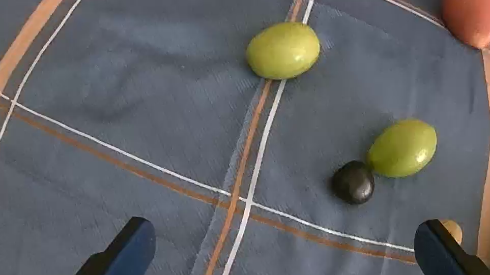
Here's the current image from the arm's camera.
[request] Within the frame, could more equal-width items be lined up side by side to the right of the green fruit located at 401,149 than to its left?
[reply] no
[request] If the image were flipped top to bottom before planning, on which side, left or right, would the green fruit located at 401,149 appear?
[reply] right
